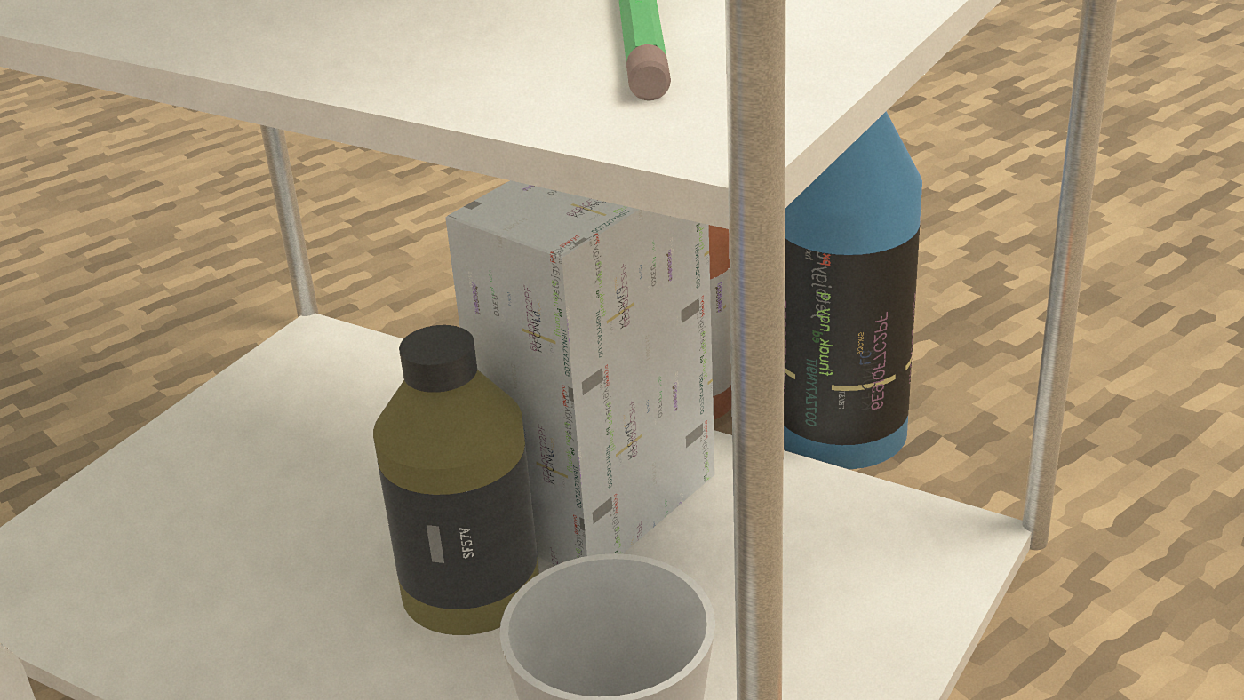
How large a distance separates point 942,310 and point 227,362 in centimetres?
41.2

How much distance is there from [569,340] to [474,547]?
0.315 ft

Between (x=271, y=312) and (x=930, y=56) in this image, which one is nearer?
(x=930, y=56)

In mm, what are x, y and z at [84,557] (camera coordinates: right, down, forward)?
(-251, 97, 699)

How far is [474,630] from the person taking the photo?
639 mm

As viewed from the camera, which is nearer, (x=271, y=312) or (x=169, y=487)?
(x=169, y=487)

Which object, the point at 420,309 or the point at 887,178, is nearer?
the point at 887,178

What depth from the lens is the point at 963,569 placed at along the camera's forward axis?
65.9 cm

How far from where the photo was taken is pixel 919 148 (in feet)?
3.43

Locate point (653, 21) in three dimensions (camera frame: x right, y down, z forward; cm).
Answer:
(0.8, -8.6, 38.9)

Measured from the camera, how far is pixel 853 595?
0.65 metres

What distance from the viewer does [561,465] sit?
2.090 ft

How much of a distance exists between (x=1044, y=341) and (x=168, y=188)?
666 millimetres

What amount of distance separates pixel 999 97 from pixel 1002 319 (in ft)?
1.05

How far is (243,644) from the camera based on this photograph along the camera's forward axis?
64.3cm

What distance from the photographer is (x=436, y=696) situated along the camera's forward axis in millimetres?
611

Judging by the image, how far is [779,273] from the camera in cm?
32.9
